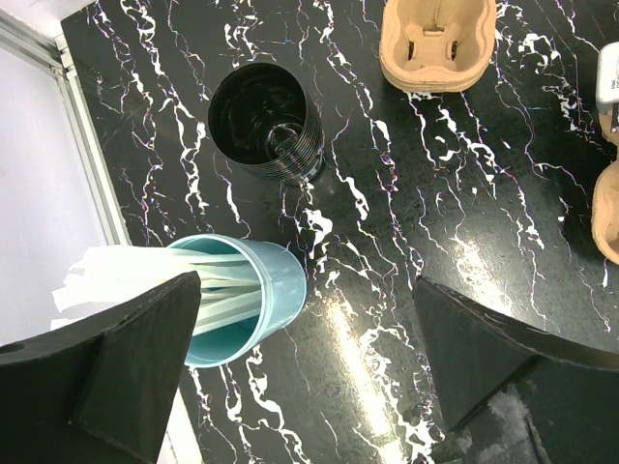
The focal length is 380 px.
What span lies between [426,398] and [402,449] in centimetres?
6.1

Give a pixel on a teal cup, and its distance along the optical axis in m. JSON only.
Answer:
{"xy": [284, 286], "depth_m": 0.349}

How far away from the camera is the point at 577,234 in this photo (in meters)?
0.386

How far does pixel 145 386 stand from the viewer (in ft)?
0.336

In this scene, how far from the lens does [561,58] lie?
0.399 meters

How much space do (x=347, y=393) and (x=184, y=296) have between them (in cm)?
34.0

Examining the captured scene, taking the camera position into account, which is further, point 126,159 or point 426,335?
point 126,159

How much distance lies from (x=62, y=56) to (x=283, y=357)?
532 mm

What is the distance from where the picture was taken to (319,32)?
454mm

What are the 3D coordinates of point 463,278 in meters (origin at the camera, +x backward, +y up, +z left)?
(-0.405, -0.047, -0.165)

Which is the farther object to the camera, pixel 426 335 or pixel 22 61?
pixel 22 61

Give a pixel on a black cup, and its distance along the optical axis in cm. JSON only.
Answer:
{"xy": [266, 120], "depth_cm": 38.4}

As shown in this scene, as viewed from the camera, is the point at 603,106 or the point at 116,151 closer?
the point at 603,106

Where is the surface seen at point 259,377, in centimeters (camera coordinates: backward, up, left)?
(-44.2, -16.7, 6.0)

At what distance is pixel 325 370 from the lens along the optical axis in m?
0.427

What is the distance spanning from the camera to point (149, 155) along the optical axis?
1.601 feet

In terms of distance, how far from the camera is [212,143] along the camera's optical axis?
1.548 feet

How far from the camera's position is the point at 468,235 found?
406 millimetres

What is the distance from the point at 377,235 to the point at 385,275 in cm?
4.6
